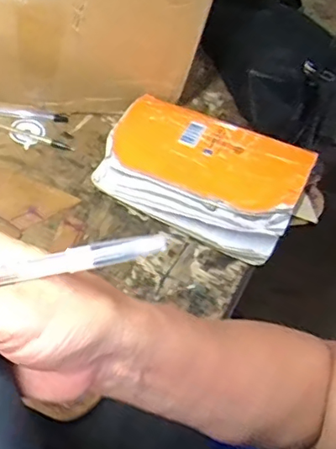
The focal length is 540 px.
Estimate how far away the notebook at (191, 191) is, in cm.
56.3
